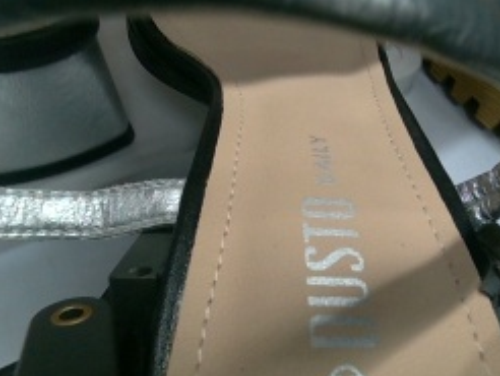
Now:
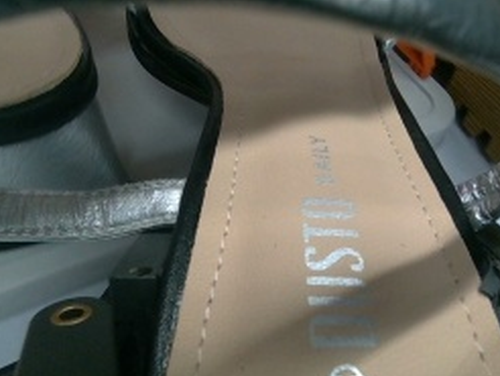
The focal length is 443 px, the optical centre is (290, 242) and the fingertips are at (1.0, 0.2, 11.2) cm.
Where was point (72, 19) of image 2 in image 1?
out of view
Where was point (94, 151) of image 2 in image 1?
[98, 85]
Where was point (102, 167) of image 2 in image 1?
[105, 103]
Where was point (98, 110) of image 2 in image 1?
[100, 48]
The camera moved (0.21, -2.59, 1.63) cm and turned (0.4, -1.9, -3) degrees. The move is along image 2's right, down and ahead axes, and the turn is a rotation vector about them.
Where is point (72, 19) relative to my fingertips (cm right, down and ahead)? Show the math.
In image 1: out of view, so can't triangulate
Estimated depth: about 12.0 cm
Right of the camera = (x - centre x) * depth / focal length = (72 - 290) * 12.0 / 443 = -5.9 cm
Down from the camera = (y - centre y) * depth / focal length = (19 - 242) * 12.0 / 443 = -6.0 cm
Offset = (right, down, depth) - fingertips = (-5.9, -6.0, 12.0) - (1.0, 0.2, 11.2) = (-6.9, -6.2, 0.8) cm
Between the fingers? no
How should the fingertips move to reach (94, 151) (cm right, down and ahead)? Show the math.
In image 1: (98, 85)
Lens distortion: small
Without the rotation = (98, 85) rotated by (-0.4, 1.9, 3) degrees = (124, 81)
Disparity in y = 81 - 151 = -70 px
Pixels from centre = 81 - 242 = -161 px
Depth = (focal length * move down - pixels from centre * move ahead) / disparity = (443 * (-2.59) - (-161) * 1.63) / (-70) = (-1147.37 - (-262.43)) / (-70) = -884.94 / (-70) = 12.6 cm
Right of the camera = (x - centre x) * depth / focal length = (94 - 290) * 12.6 / 443 = -5.6 cm
Down from the camera = (y - centre y) * depth / focal length = (151 - 242) * 12.6 / 443 = -2.6 cm
Offset = (right, down, depth) - fingertips = (-5.6, -2.6, 12.6) - (1.0, 0.2, 11.2) = (-6.6, -2.8, 1.4) cm
Between the fingers? no
